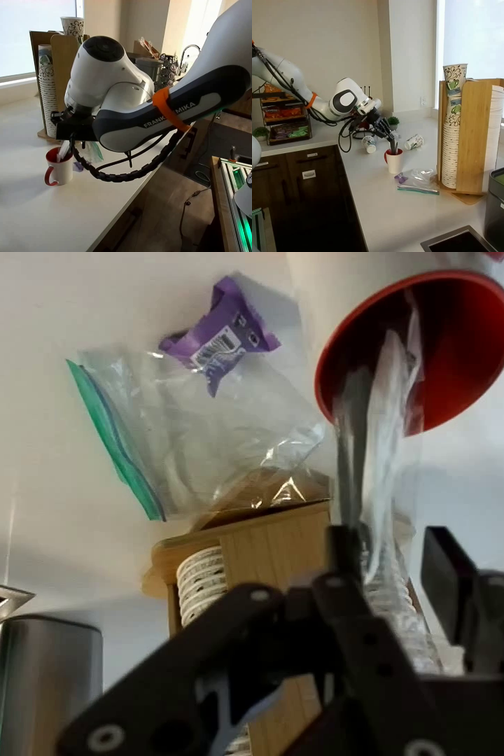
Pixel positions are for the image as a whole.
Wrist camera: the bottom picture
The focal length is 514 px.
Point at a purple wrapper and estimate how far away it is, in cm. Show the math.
Location: (227, 336)
Edges: (184, 364), (255, 309)
Apparent span = √((255 - 184)² + (364 - 309)²) = 90 px
Physical span ≈ 5.1 cm
Distance from the camera = focal length · physical span / apparent span = 514 · 5.1 / 90 = 29.1 cm
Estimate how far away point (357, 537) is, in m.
0.170
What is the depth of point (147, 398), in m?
0.332
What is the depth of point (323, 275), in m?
0.218
